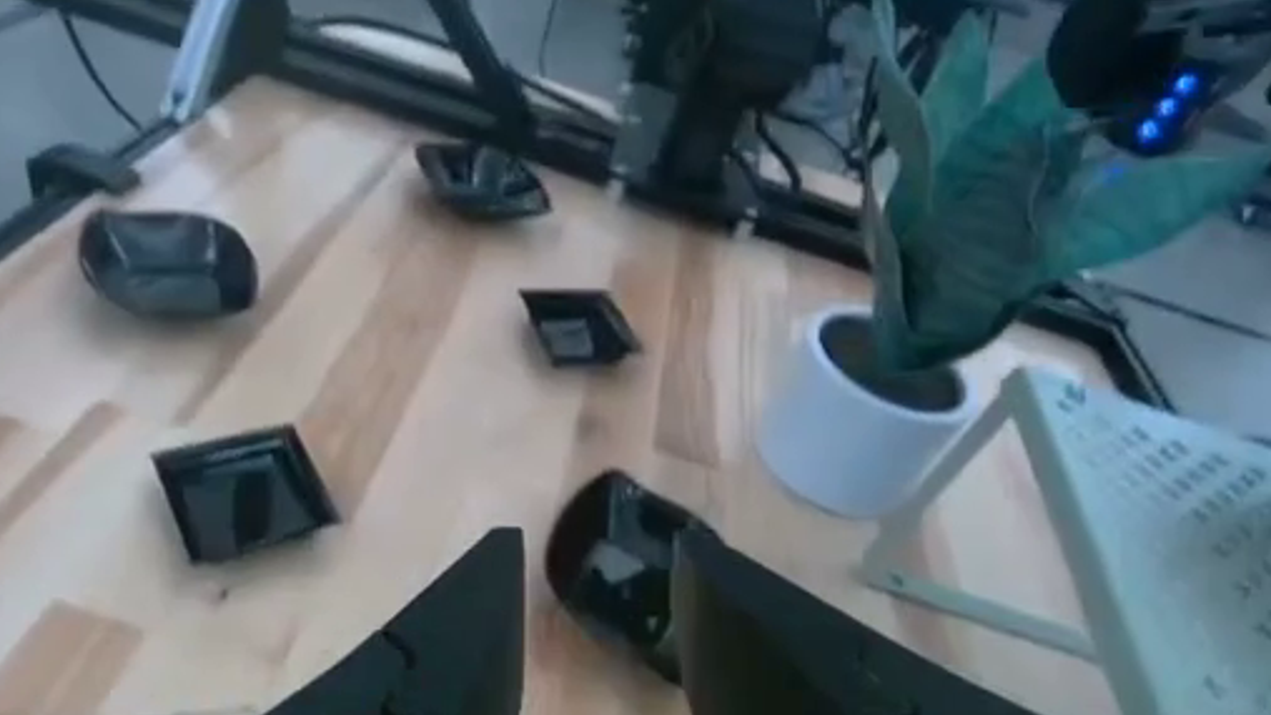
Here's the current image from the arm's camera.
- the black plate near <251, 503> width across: 0.061 m
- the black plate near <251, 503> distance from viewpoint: 0.349 m
